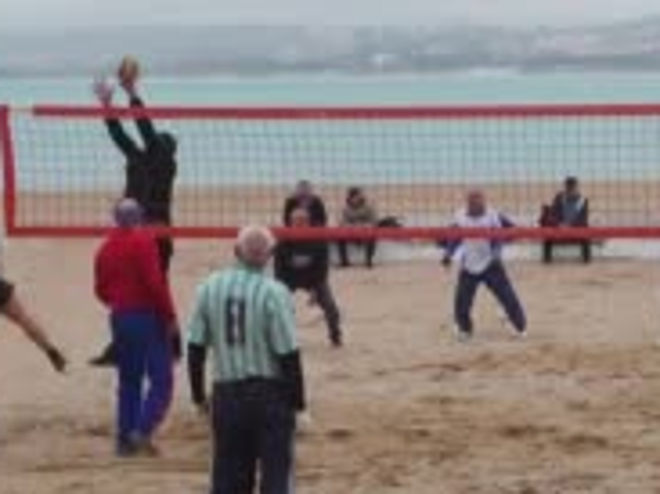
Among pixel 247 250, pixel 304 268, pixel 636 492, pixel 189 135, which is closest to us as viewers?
pixel 247 250

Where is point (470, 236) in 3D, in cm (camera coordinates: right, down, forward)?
(109, -8, 1512)

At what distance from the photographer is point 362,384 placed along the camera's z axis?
1488 cm

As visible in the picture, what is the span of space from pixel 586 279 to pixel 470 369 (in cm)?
749

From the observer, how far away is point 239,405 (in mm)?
8585

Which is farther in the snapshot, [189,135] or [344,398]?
[189,135]

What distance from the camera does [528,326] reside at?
59.7 ft

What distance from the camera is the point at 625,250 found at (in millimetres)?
25415

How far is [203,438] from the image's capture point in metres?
12.7

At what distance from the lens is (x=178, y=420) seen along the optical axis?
13366 mm

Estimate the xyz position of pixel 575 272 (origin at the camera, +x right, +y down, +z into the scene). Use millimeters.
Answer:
(2969, 306, 23499)

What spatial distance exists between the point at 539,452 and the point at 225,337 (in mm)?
3659

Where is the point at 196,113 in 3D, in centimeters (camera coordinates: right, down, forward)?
(-87, -88, 1313)

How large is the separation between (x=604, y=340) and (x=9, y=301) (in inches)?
224

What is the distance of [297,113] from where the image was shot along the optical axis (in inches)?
556

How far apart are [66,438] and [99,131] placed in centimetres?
5501

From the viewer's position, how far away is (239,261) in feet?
29.2

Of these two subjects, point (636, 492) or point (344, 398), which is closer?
point (636, 492)

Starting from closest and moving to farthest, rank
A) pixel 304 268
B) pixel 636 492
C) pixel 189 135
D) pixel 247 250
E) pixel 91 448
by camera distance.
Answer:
pixel 247 250
pixel 636 492
pixel 91 448
pixel 304 268
pixel 189 135

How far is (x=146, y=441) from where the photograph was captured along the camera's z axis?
12206 mm

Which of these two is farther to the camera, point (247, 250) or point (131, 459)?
point (131, 459)

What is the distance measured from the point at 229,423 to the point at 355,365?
7304 millimetres

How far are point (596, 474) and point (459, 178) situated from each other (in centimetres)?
4337
